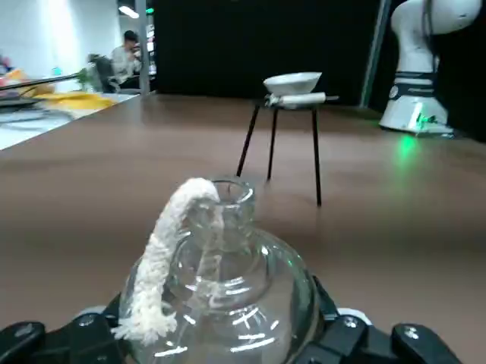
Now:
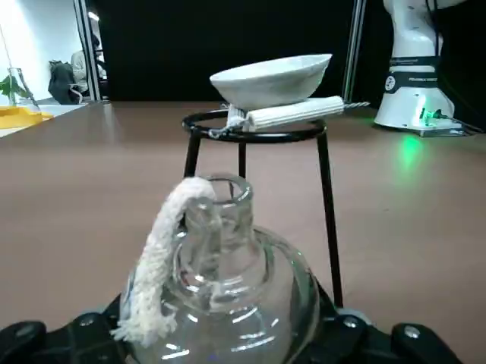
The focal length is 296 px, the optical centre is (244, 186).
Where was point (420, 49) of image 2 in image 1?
[420, 66]
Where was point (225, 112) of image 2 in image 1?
[268, 98]
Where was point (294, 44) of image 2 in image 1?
[319, 53]
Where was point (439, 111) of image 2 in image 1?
[433, 117]
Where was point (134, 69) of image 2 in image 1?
[179, 67]
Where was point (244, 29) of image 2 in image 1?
[276, 38]
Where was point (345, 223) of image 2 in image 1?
[334, 177]
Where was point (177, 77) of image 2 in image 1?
[215, 77]
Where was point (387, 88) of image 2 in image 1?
[391, 95]
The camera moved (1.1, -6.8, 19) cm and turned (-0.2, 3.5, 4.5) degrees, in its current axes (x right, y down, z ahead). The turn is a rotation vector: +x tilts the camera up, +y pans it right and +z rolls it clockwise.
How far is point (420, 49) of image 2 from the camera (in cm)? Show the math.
In image 1: (420, 66)
Lens distortion: small
With the camera's turn undone = (420, 66) rotated by (0.2, -3.5, -4.5) degrees = (387, 56)
Parallax in x = 387 - 420 = -33 px
Pixels from centre = 387 - 244 = 143 px
Depth = (focal length * move right - pixels from centre * move ahead) / parallax = (296 * 1.1 - 143 * 19) / (-33) = (325.6 - 2717) / (-33) = -2391.4 / (-33) = 72.5 cm
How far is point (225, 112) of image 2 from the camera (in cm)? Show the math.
In image 1: (268, 98)
Lens distortion: small
With the camera's turn undone = (268, 98) rotated by (0.2, -3.5, -4.5) degrees = (243, 96)
Parallax in x = 243 - 225 = 18 px
Pixels from centre = 243 - 244 = -1 px
Depth = (focal length * move right - pixels from centre * move ahead) / parallax = (296 * 1.1 - (-1) * 19) / 18 = (325.6 - (-19)) / 18 = 344.6 / 18 = 19.1 cm
